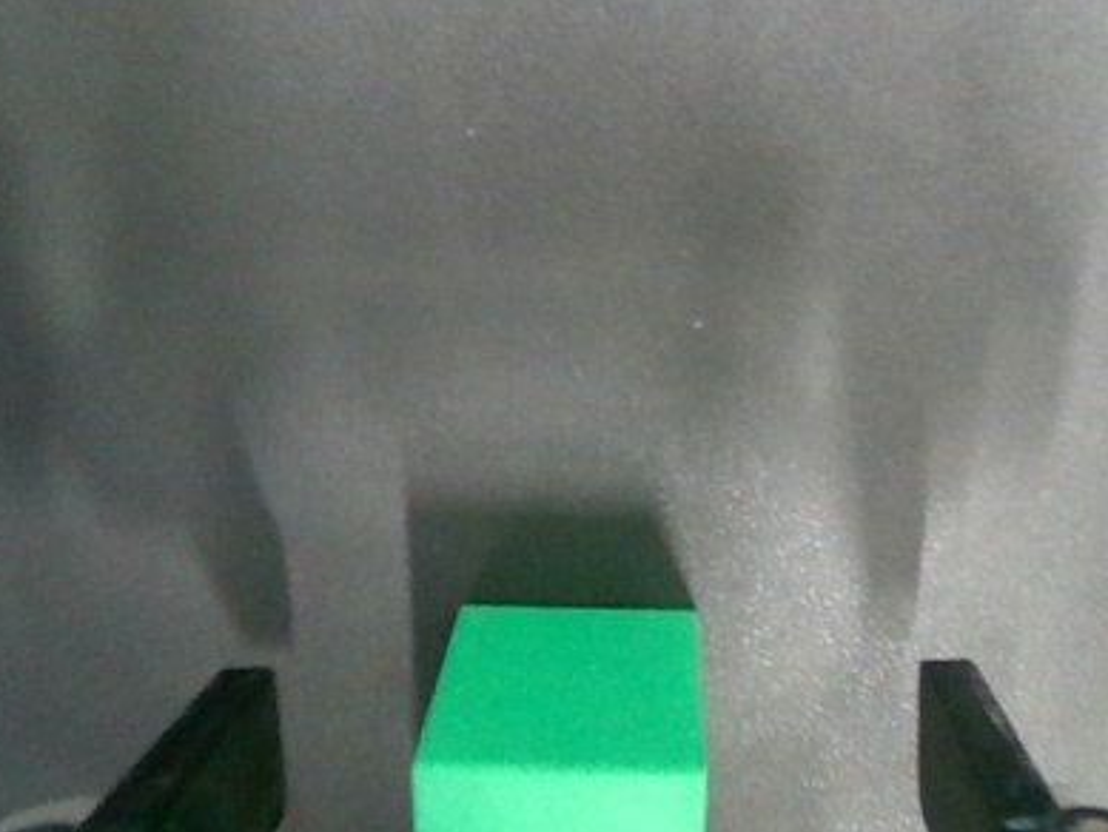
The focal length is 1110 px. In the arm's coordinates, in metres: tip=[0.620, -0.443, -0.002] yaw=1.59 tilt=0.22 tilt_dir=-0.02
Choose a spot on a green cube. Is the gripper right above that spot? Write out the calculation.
Green cube: at (565, 793)
Going straight down, the gripper lands at: (603, 737)
Error right in the image ≈ -0.002 m
Error up in the image ≈ 0.021 m (as if seen from straight overhead; perspective puts the point's pixel below the landing spot)
Image right, in the arm's axes = (cos(yaw), sin(yaw)) = (cos(1.59), sin(1.59)) = (-0.019, 1.000)
Image up, in the arm's axes = (-sin(yaw), cos(yaw)) = (-1.000, -0.019)
Move = error right · image right + error up · image up = -0.002 · (-0.019, 1.000) + 0.021 · (-1.000, -0.019) = (-0.021, -0.002) m
New position = tip + move = (0.620, -0.443) + (-0.021, -0.002) = (0.599, -0.445) m
Length of the move = √((-0.021)² + (-0.002)²) = 0.021 m
Lined up (within 0.02 m)? 0.021 ≥ 0.02, so no
